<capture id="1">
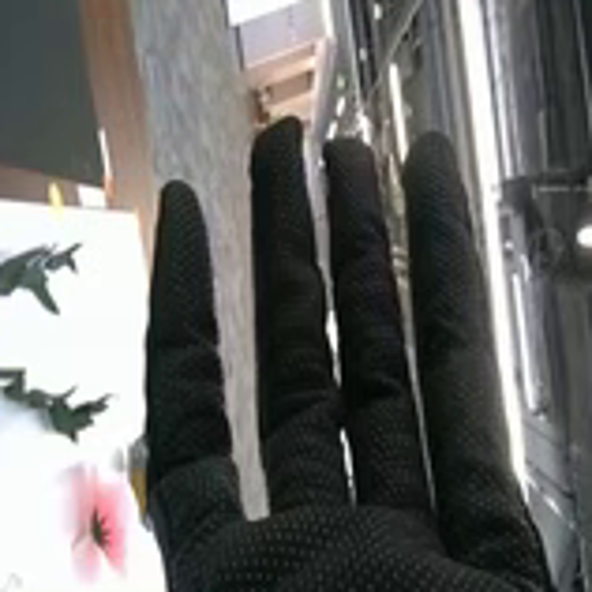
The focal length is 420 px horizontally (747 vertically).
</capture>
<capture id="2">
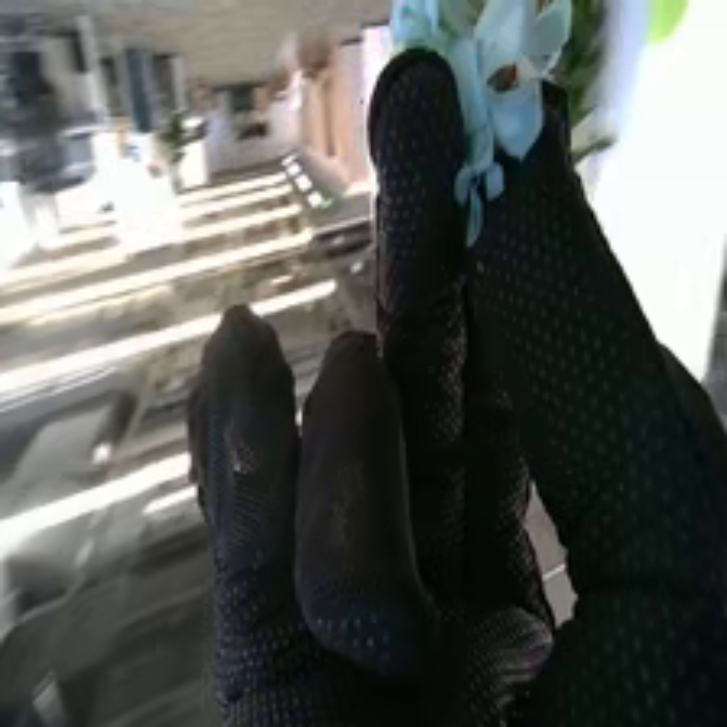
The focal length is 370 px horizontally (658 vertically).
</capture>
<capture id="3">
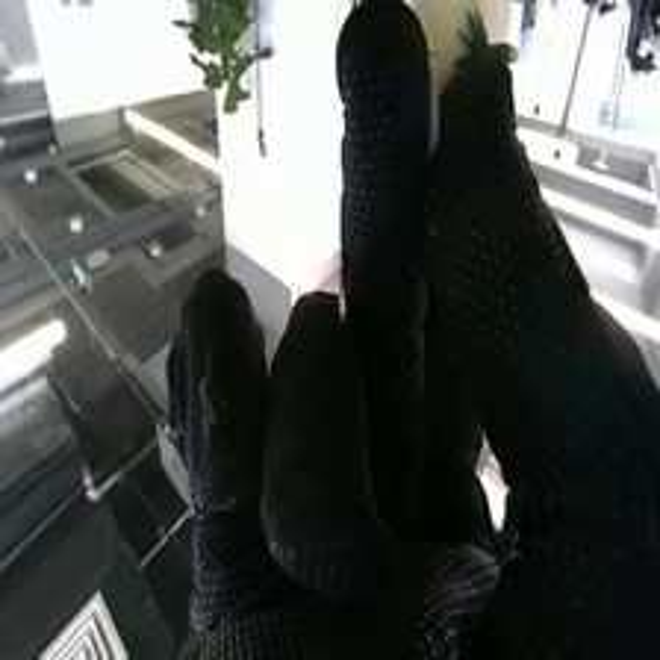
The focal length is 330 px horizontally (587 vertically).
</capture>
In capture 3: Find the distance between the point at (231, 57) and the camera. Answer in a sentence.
It's roughly 228.3 cm from the lens.
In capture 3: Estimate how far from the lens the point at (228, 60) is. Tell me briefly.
229.9 cm from the camera.
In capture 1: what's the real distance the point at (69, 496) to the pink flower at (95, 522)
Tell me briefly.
Looks like 1.9 cm.
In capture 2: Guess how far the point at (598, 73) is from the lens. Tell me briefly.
Looks like 209.2 cm.
